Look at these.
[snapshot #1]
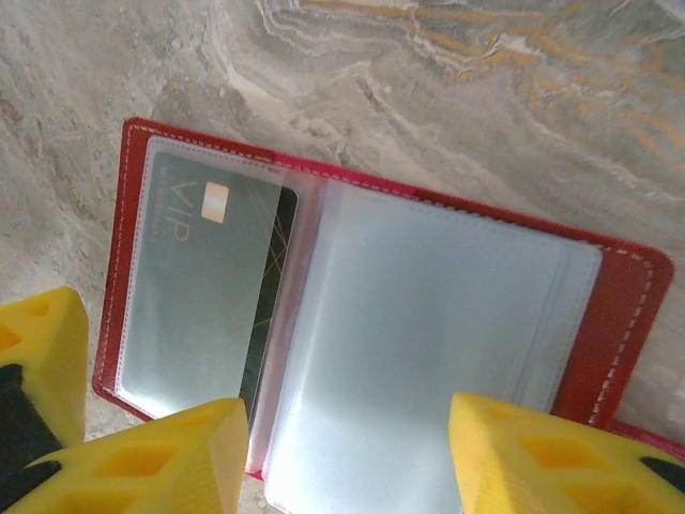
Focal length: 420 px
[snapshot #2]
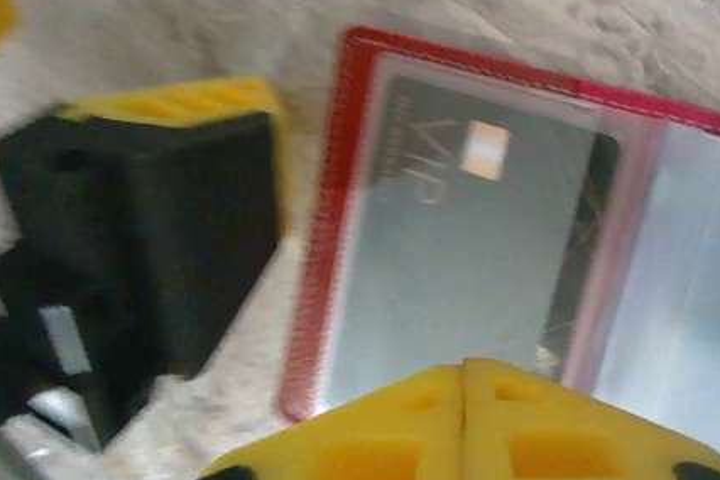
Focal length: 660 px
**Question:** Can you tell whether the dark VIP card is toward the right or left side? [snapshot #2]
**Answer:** Right.

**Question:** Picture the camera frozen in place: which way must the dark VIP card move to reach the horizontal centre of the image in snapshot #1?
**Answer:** Right.

